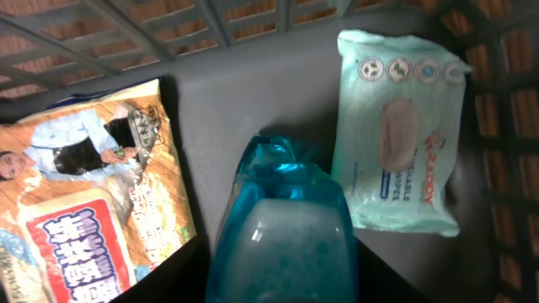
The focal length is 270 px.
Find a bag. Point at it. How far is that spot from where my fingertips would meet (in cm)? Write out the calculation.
Where the fingertips would meet: at (268, 248), depth ≈ 9.5 cm
Bag: at (402, 80), depth ≈ 15.6 cm
Forward = object depth − fingertip depth = 15.6 − 9.5 = 6.1 cm
Right of the fingertips ≈ 7.6 cm
Down from the fingertips ≈ -7.5 cm
Distance = √(forward² + right² + down²) = √(6.1² + 7.6² + (-7.5)²) = 12.3 cm
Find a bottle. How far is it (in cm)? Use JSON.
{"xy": [285, 257], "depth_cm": 6.5}
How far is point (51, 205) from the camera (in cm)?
16.1
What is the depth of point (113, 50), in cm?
13.8
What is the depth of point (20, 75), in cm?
14.1
